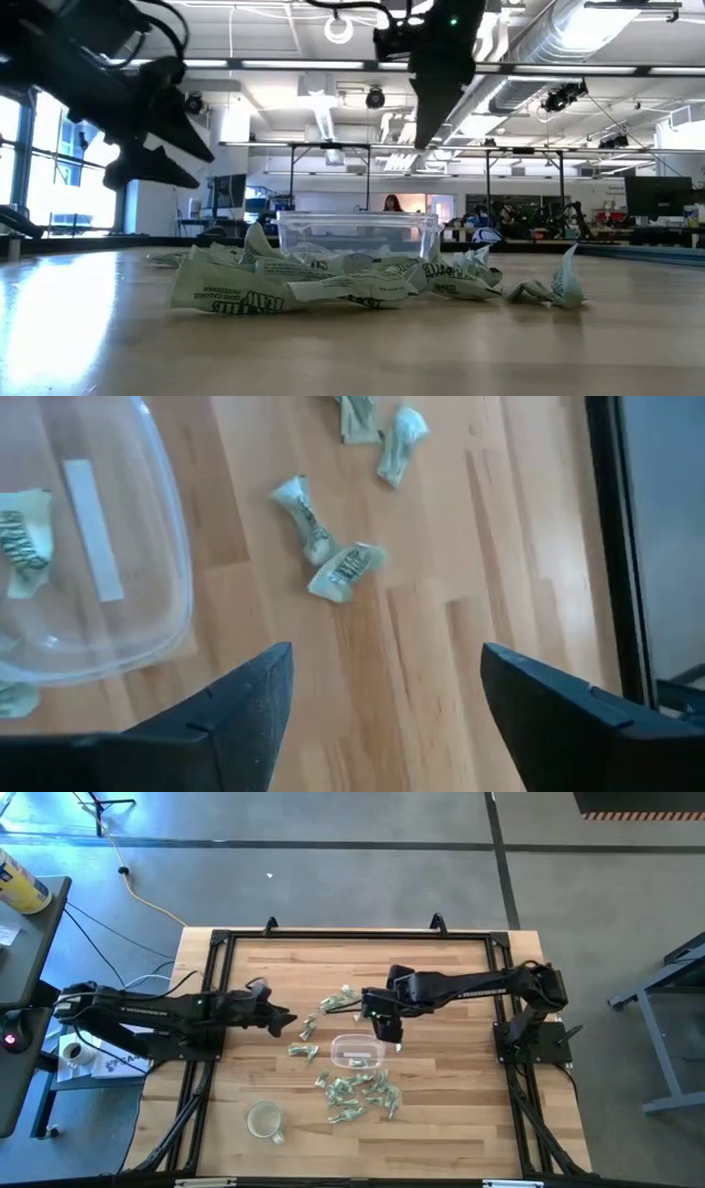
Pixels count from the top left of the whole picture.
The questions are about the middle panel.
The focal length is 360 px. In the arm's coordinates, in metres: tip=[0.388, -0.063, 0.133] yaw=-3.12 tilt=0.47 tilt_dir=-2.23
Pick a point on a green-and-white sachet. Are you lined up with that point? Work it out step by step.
Green-and-white sachet: at (22, 539)
Where the gripper would land: (307, 622)
Gap right in the image ≈ -0.153 m
Gap up in the image ≈ 0.046 m
Image right, in the arm's axes = (cos(yaw), sin(yaw)) = (cos(-3.12), sin(-3.12)) = (-1.000, -0.022)
Image up, in the arm's axes = (-sin(yaw), cos(yaw)) = (0.022, -1.000)
Move = gap right × image right + gap up × image up = -0.153 × (-1.000, -0.022) + 0.046 × (0.022, -1.000) = (0.154, -0.043) m
New position = tip + move = (0.388, -0.063) + (0.154, -0.043) = (0.542, -0.106) m
Length of the move = √(0.154² + (-0.043)²) = 0.160 m
Lined up (within 0.02 m)? 0.160 ≥ 0.02, so no
